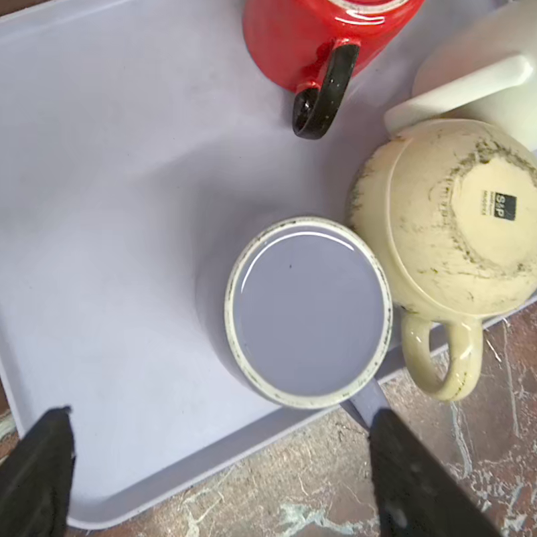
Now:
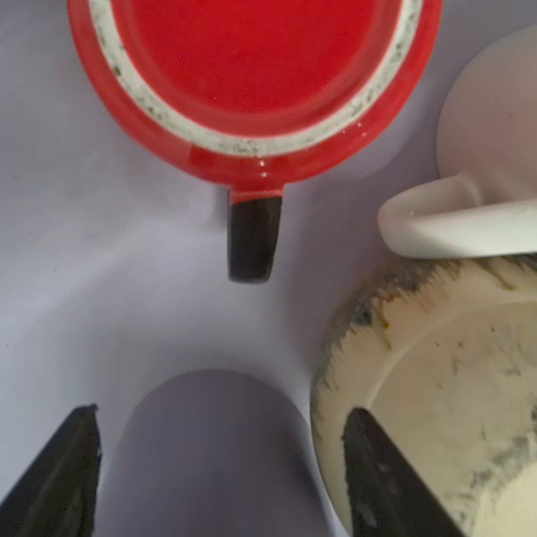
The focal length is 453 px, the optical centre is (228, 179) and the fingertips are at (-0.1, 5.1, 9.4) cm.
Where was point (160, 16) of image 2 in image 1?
out of view
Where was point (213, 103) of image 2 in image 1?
out of view
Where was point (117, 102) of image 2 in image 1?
out of view
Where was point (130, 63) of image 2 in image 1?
out of view
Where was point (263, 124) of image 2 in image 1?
[361, 0]
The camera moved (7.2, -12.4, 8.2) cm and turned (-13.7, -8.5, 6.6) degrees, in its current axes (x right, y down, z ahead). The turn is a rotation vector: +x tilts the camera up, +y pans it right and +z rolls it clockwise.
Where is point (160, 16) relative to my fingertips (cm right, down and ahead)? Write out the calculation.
Same point in image 1: out of view, so can't triangulate
Estimated depth ≈ 9.3 cm
Right of the camera ≈ -1.4 cm
Down from the camera ≈ -3.2 cm
Offset = (right, down, depth) - fingertips = (-1.4, -3.2, 9.3) - (-0.1, 5.1, 9.4) = (-1.3, -8.3, -0.1) cm
Between the fingers? no
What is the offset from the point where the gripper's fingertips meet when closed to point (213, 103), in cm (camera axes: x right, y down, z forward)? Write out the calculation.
Same point in image 1: out of view, so can't triangulate
Estimated depth ≈ 9.5 cm
Right of the camera = (x - centre x) * depth / focal length = (213 - 228) * 9.5 / 453 = -0.3 cm
Down from the camera = (y - centre y) * depth / focal length = (103 - 179) * 9.5 / 453 = -1.6 cm
Offset = (right, down, depth) - fingertips = (-0.3, -1.6, 9.5) - (-0.1, 5.1, 9.4) = (-0.2, -6.7, 0.1) cm
Between the fingers? no
